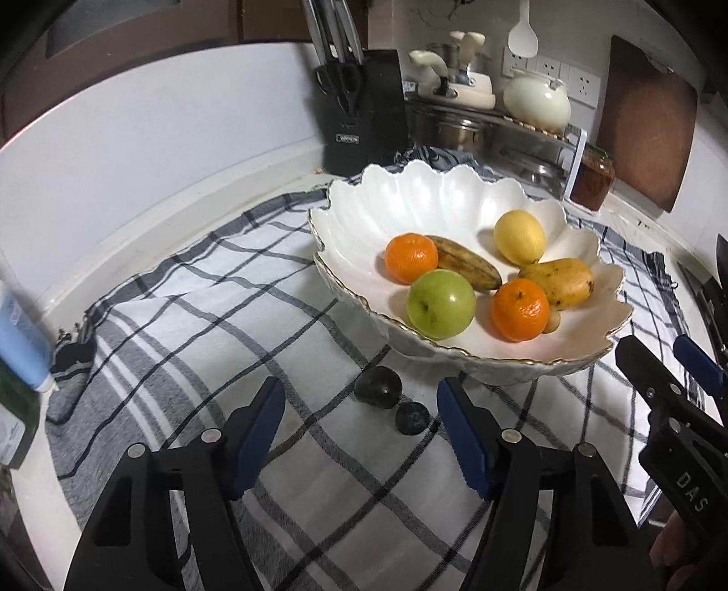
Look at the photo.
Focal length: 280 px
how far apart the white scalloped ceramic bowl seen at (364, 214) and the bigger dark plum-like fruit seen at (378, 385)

17.5 centimeters.

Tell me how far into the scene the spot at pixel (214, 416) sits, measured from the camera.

16.2 centimeters.

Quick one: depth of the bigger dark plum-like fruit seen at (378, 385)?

16.3 centimeters.

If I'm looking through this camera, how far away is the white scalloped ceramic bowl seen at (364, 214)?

26.8 centimeters.

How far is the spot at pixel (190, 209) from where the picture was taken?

29.9 centimeters.

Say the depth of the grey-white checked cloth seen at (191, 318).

21.9 centimeters.

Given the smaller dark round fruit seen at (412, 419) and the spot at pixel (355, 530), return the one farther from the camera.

The smaller dark round fruit seen at (412, 419).

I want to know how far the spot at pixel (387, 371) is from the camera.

16.9 centimeters.

